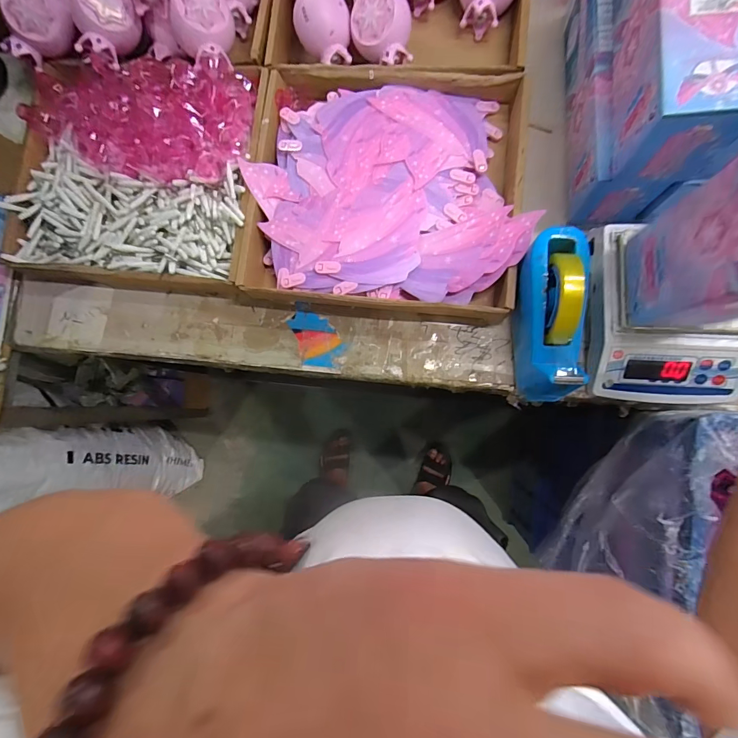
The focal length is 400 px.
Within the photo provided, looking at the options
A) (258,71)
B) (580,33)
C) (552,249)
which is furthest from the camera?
(258,71)

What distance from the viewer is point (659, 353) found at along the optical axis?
19.40 inches

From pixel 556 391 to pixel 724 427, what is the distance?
16.3 centimetres

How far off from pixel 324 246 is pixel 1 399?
0.597 m

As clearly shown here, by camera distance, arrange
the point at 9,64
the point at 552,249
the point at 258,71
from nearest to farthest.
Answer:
the point at 552,249 < the point at 258,71 < the point at 9,64

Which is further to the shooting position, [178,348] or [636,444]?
[178,348]

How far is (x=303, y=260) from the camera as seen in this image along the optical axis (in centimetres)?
57.2

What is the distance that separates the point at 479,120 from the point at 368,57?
195 mm

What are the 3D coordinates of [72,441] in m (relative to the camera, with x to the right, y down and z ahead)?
(-0.688, 0.170, 0.921)

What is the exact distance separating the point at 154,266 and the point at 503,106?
583 millimetres

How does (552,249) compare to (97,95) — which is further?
(97,95)

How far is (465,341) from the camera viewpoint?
1.866 ft

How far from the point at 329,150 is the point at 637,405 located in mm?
566

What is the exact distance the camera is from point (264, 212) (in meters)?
0.576

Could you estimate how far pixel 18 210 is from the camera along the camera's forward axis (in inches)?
23.88

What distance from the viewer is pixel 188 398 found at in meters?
1.218

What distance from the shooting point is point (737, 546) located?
282 mm

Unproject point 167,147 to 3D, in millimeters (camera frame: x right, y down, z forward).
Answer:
(-276, -303, 543)

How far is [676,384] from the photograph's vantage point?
50.5 centimetres

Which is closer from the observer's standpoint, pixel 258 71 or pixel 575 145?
pixel 575 145

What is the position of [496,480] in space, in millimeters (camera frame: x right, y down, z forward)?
(383, 333, 1186)

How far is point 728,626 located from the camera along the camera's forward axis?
0.903 ft

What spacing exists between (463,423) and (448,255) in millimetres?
810
